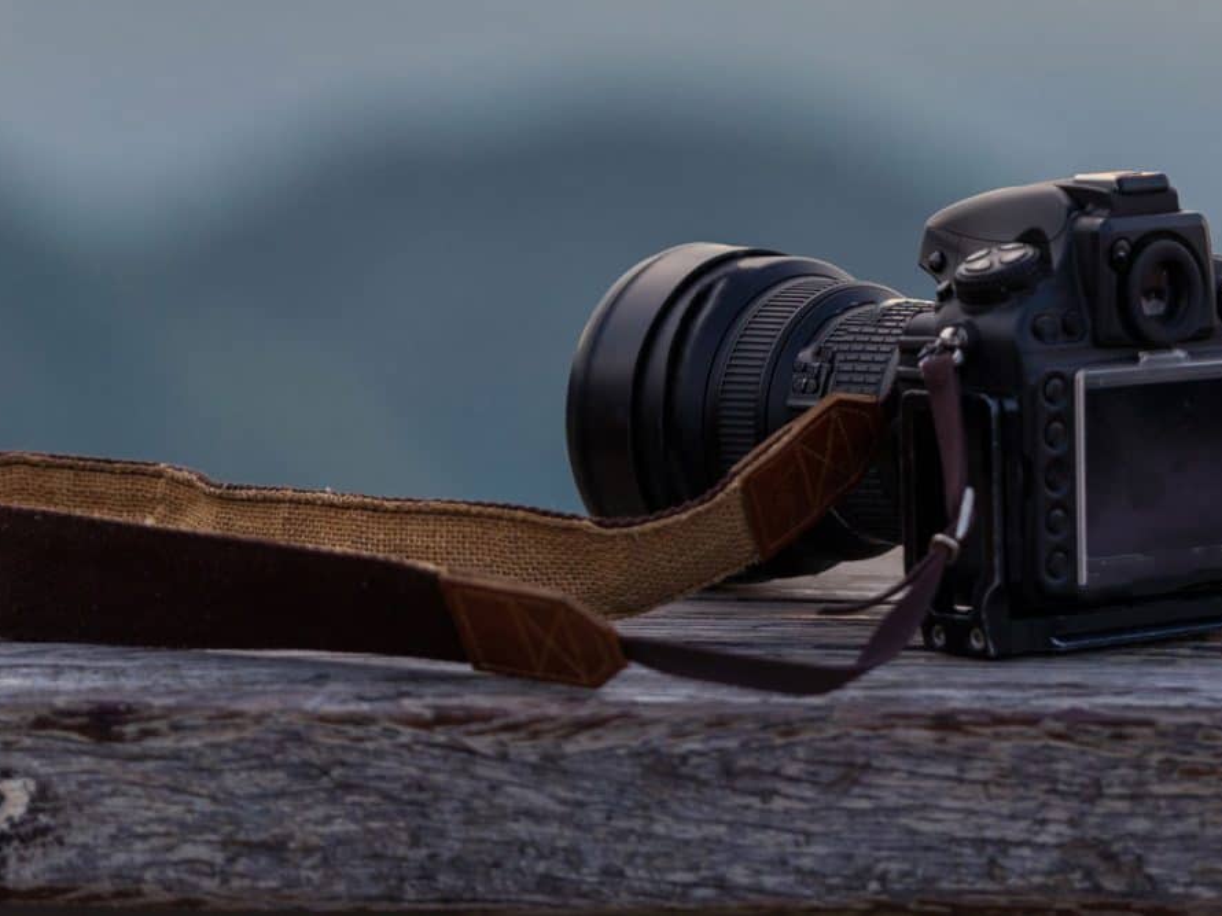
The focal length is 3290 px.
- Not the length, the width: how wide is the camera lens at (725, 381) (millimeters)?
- Somewhere near 104 millimeters.
